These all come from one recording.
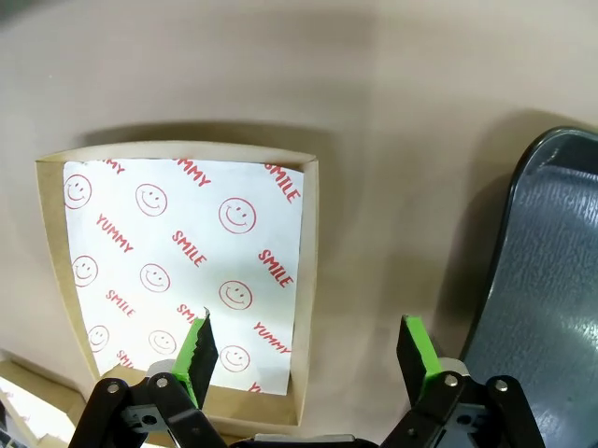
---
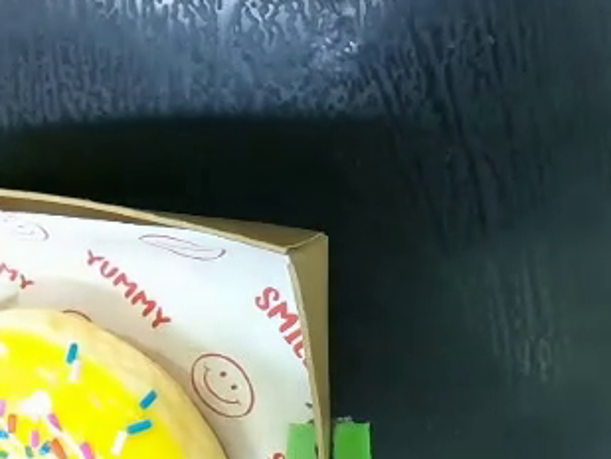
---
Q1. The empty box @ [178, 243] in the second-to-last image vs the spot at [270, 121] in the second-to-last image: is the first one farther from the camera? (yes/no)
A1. Yes.

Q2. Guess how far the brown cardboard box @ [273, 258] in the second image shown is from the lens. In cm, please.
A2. 14.2

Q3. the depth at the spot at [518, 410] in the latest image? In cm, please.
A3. 19.3

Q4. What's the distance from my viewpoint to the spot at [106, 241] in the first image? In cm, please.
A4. 16.5

